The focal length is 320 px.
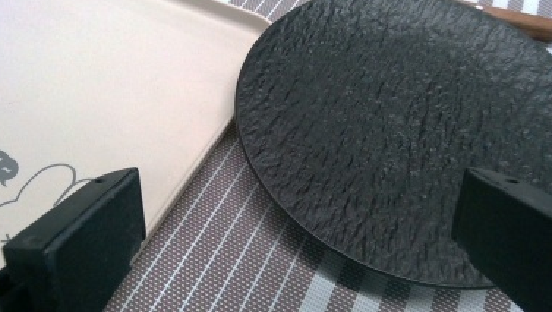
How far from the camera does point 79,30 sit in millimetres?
244

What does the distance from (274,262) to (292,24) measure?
0.522ft

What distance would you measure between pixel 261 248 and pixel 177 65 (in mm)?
144

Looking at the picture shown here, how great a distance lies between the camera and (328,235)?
0.150m

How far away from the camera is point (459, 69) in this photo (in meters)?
0.219

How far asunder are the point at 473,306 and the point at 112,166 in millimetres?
209

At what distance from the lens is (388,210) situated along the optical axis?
16.6 centimetres

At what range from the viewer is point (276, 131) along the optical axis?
0.604 feet

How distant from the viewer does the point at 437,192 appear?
175 millimetres

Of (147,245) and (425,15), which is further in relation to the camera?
(425,15)

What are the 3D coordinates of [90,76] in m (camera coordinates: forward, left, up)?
(0.222, 0.132, 0.056)

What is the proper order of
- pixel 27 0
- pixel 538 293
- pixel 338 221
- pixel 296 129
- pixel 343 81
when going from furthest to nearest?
pixel 27 0, pixel 343 81, pixel 296 129, pixel 338 221, pixel 538 293

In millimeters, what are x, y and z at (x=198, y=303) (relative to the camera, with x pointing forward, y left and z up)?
(154, 38, -73)

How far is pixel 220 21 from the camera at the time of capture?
250 mm

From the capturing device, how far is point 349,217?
160 mm

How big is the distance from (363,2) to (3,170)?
264mm

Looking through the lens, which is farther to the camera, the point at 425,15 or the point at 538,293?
the point at 425,15

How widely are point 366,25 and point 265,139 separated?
0.407ft

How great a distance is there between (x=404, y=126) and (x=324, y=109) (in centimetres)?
5.1

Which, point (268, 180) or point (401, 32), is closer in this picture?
point (268, 180)

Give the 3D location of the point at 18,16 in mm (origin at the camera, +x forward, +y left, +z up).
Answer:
(250, 207, 112)

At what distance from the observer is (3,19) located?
24.8cm

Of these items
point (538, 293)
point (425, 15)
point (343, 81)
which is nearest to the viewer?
point (538, 293)
